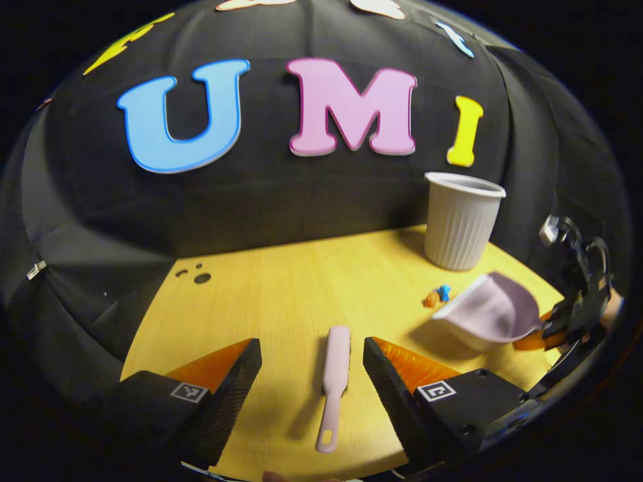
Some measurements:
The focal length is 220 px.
Q: Straight-line distance, the point at (364,246) to the point at (272,301)? (Unit: inches)
A: 13.9 inches
Q: How far does the camera sit from the point at (302,158)? (Unit: inches)
A: 19.4 inches
Q: How far is the point at (302,158) located from the point at (440,196)? (Unit: inches)
A: 14.7 inches
Q: Looking at this photo, what's the depth of the point at (316,333)? (Unit: inches)
A: 14.9 inches
Q: dist the point at (149,343) to the point at (204,288)? (Unit: inches)
A: 9.2 inches
Q: Is the point at (149,343) in front of the point at (364,246), as seen from the camera?
A: yes
Q: Say the depth of the point at (204,288). (Unit: inches)
A: 19.5 inches
Q: How far away from the viewer does the point at (272,301) sit? (Unit: inches)
A: 18.2 inches
